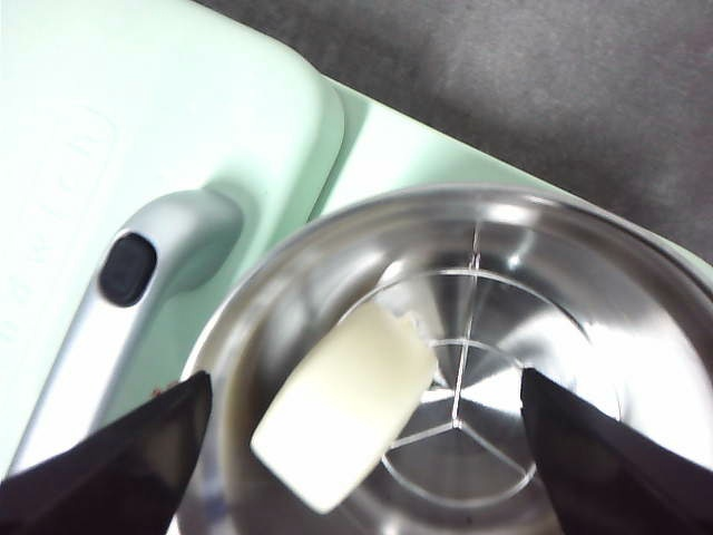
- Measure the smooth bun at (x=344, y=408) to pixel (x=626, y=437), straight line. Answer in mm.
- 73 millimetres
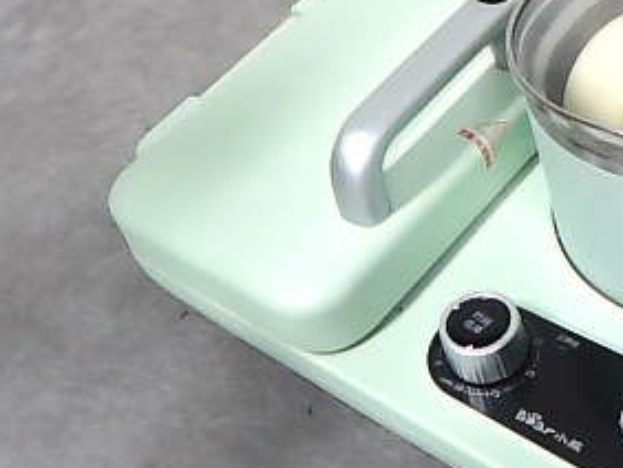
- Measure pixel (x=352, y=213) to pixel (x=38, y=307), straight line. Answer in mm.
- 248 millimetres
